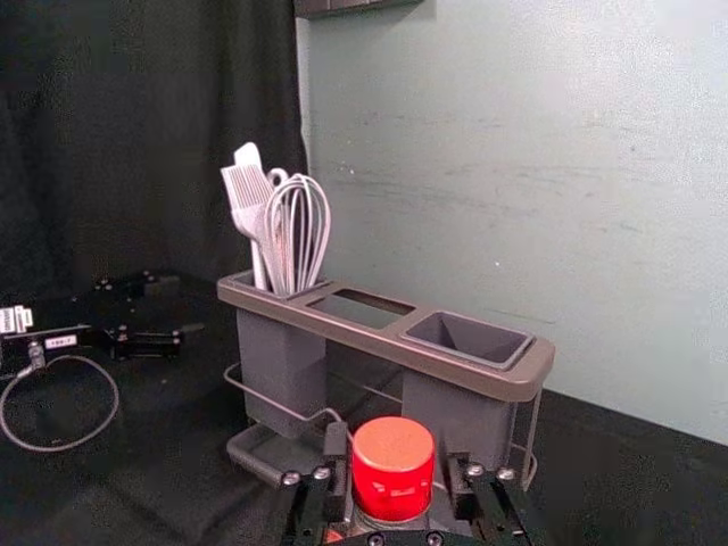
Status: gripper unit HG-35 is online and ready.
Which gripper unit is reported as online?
The gripper unit reported as online is HG-35.
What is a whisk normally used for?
A whisk is normally used for beating or blending ingredients such as eggs and cream.
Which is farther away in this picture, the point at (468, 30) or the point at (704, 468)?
the point at (468, 30)
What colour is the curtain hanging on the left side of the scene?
The curtain is black.
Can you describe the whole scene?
A utensil holder stands on a dark cloth-covered surface, with a whisk and a brush among the pale utensils in its left container. A round red-topped object sits between the gripper's jaws in front of it. Behind are a pale wall and a dark curtain, and some black mechanical equipment with a looped cable lies to the left.
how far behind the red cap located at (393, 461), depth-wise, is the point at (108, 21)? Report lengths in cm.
54.0 centimeters
